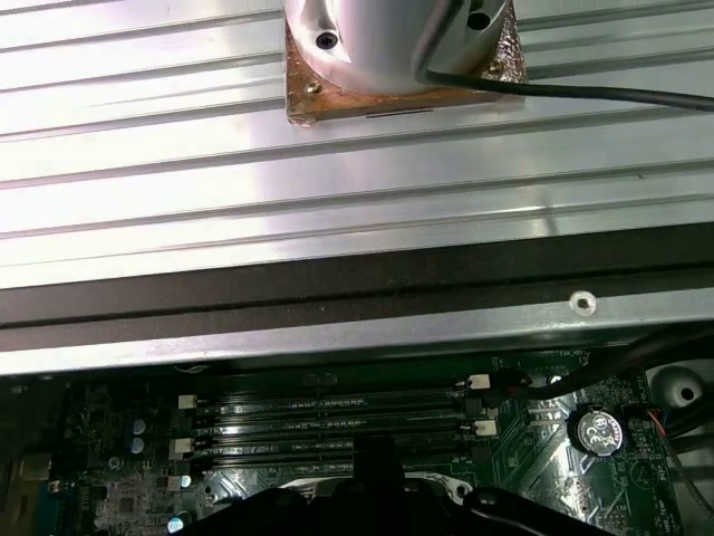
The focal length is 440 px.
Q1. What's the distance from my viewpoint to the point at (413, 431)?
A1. The point at (413, 431) sits about 22 centimetres away.

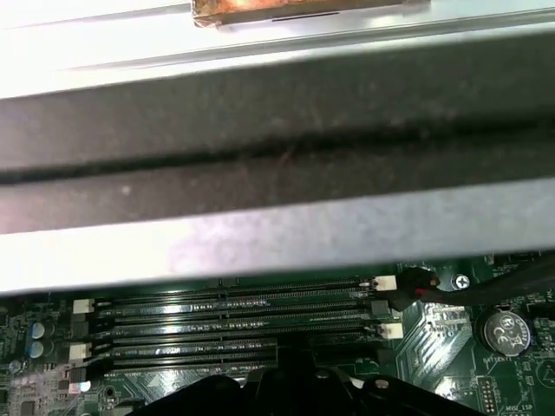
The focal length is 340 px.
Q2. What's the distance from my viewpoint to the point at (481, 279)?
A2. The point at (481, 279) sits about 17 centimetres away.

